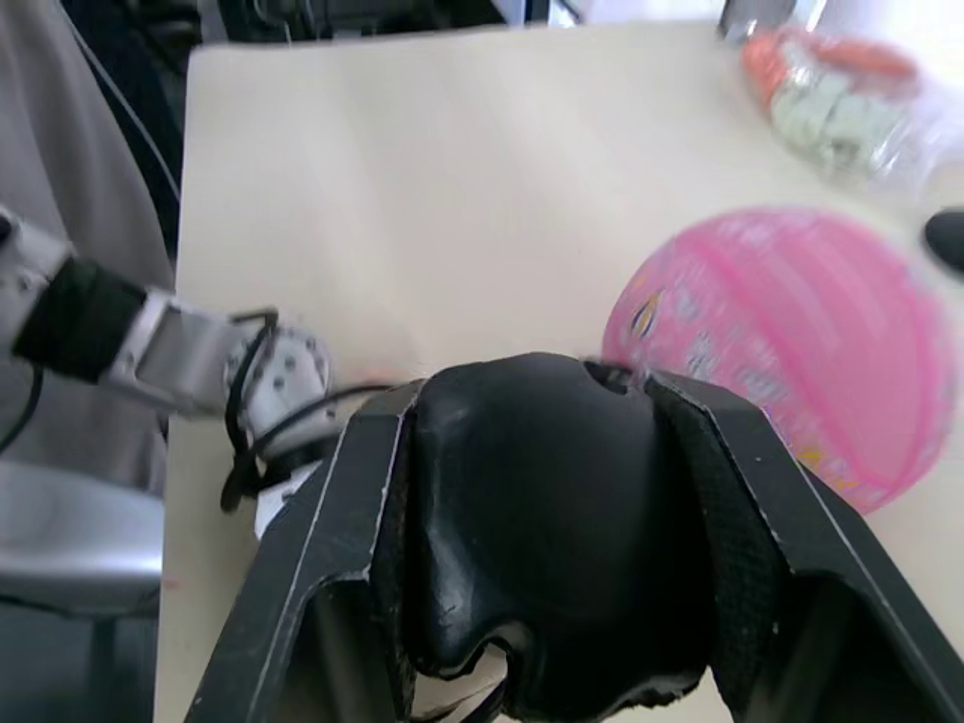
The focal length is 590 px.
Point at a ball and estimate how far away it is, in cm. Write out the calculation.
Pixel: (788, 308)
Edges: (661, 248), (949, 421)
Apparent size = sqrt((949 - 661)**2 + (421 - 248)**2) = 336 px
Real size ~ 15.7 cm
Depth = focal length * real size / apparent size = 590 * 15.7 / 336 = 27.6 cm
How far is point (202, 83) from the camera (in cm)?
71.0
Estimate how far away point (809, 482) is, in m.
0.063
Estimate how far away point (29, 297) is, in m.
0.279
